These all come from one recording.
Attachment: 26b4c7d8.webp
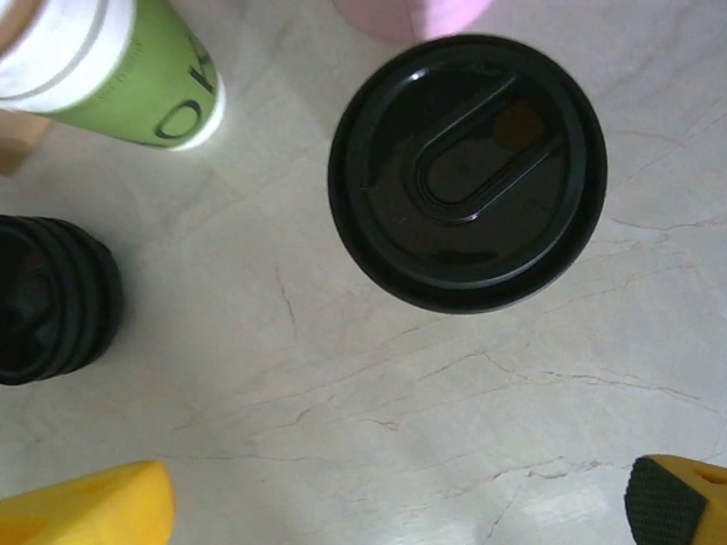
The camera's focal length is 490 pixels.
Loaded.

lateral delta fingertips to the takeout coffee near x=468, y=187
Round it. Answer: 2 cm right
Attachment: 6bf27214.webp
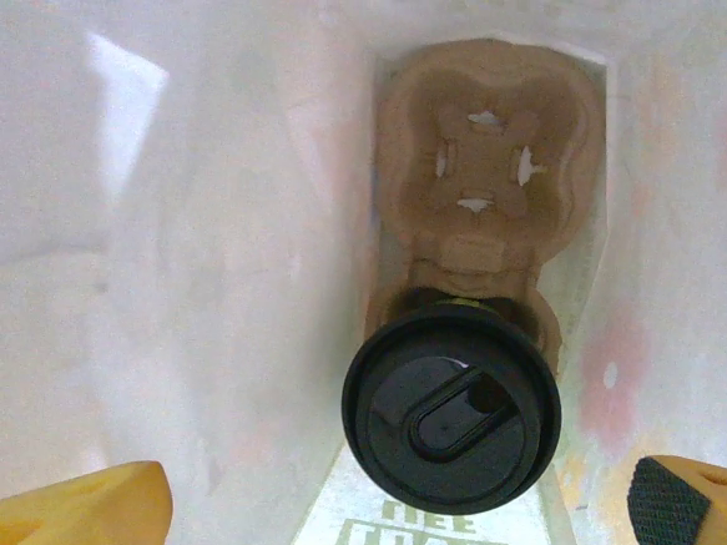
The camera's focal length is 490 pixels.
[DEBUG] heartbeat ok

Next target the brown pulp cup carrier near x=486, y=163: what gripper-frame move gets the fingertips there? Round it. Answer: 5 cm right; 2 cm up; 22 cm forward
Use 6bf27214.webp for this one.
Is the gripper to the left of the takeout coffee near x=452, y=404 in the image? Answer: yep
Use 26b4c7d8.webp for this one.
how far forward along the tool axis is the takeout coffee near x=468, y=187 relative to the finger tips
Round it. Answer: about 8 cm
